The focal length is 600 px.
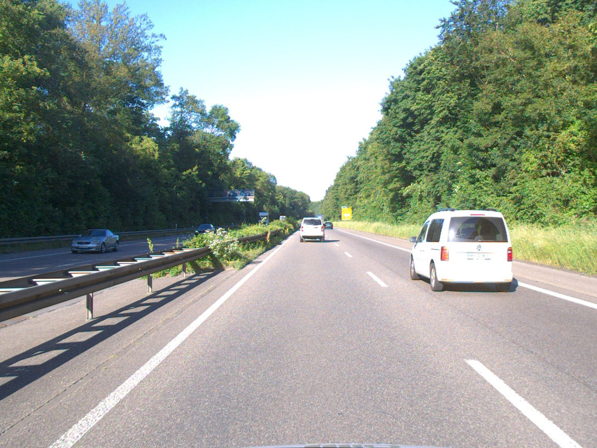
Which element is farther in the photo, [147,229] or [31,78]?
[147,229]

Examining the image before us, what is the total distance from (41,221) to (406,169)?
4046 centimetres

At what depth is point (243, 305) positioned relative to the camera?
1087 centimetres

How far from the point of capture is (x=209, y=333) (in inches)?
326

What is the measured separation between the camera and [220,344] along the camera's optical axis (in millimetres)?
7570

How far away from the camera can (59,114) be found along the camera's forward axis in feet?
139

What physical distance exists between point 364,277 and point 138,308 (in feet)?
23.3

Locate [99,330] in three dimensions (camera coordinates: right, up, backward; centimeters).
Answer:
(-296, -151, -908)

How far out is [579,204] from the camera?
30.1 meters

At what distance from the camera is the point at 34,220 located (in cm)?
4050

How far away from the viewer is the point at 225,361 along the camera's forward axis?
6664mm

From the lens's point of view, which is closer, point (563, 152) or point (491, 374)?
point (491, 374)

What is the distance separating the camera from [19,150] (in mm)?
36466

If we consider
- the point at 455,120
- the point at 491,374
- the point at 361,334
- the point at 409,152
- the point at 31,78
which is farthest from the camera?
the point at 409,152

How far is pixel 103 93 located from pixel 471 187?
33706 millimetres

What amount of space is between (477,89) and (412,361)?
1594 inches

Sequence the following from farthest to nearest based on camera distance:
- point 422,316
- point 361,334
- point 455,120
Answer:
1. point 455,120
2. point 422,316
3. point 361,334

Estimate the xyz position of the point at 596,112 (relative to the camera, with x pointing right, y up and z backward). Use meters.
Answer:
(15.38, 5.45, -30.48)

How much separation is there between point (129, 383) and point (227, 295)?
657 cm

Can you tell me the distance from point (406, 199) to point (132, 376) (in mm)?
65527

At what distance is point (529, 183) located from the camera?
3243cm

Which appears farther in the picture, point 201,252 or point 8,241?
point 8,241

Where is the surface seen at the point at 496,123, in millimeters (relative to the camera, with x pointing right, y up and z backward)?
(13323, 6415, -40052)
